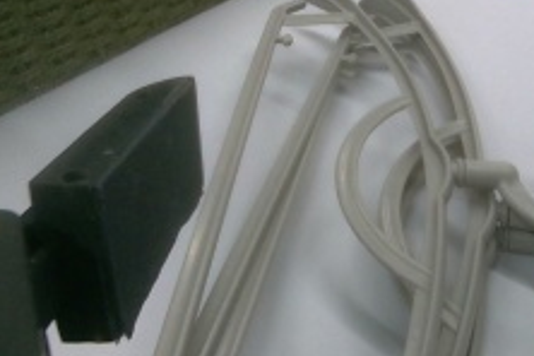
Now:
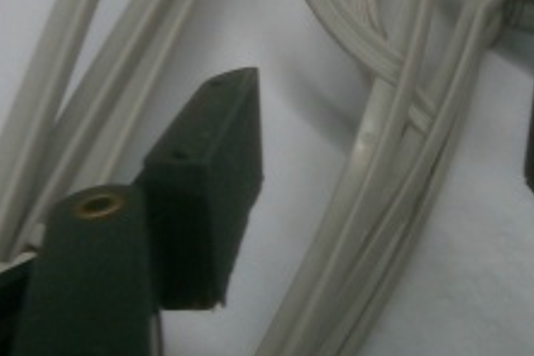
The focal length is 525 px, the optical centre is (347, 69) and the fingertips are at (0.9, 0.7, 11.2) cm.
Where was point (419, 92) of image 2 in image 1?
[447, 301]
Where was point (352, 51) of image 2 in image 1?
[395, 270]
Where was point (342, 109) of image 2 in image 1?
[387, 324]
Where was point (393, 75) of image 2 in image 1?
[427, 286]
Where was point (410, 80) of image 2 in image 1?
[439, 291]
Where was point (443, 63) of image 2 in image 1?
[460, 278]
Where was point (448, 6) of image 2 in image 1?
[455, 239]
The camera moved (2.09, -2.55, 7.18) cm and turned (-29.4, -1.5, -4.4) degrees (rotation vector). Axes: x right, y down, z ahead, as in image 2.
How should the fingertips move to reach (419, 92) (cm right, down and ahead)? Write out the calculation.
Same point in image 1: (447, 301)
Lens distortion: small
Without the rotation = (447, 301) rotated by (29.4, 1.5, 4.4) degrees = (446, 25)
Parallax in y = 25 − 92 = -67 px
Pixels from centre = 25 − 69 = -44 px
Depth = (focal length × move down − pixels from centre × move ahead) ÷ parallax = (525 × (-2.55) − (-44) × 7.18) ÷ (-67) = (-1338.75 − (-315.92)) ÷ (-67) = -1022.83 ÷ (-67) = 15.3 cm
Right of the camera = (x − centre x) × depth ÷ focal length = (419 − 347) × 15.3 ÷ 525 = 2.1 cm
Down from the camera = (y − centre y) × depth ÷ focal length = (92 − 69) × 15.3 ÷ 525 = 0.7 cm
From the fingertips = (right, down, depth) − fingertips = (2.1, 0.7, 15.3) − (0.9, 0.7, 11.2) = (1.2, 0.0, 4.1) cm
If I closed now, would that point be between the fingertips? no
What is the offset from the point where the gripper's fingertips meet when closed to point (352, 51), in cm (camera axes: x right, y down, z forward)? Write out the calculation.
Same point in image 1: (395, 270)
Lens distortion: small
Without the rotation = (395, 270) rotated by (29.4, 1.5, 4.4) degrees = (401, -5)
Parallax in y = -5 − 51 = -56 px
Pixels from centre = -5 − 69 = -74 px
Depth = (focal length × move down − pixels from centre × move ahead) ÷ parallax = (525 × (-2.55) − (-74) × 7.18) ÷ (-56) = (-1338.75 − (-531.32)) ÷ (-56) = -807.43 ÷ (-56) = 14.4 cm
Right of the camera = (x − centre x) × depth ÷ focal length = (352 − 347) × 14.4 ÷ 525 = 0.1 cm
Down from the camera = (y − centre y) × depth ÷ focal length = (51 − 69) × 14.4 ÷ 525 = -0.5 cm
From the fingertips = (right, down, depth) − fingertips = (0.1, -0.5, 14.4) − (0.9, 0.7, 11.2) = (-0.8, -1.2, 3.2) cm
If I closed now, would that point be between the fingertips? no
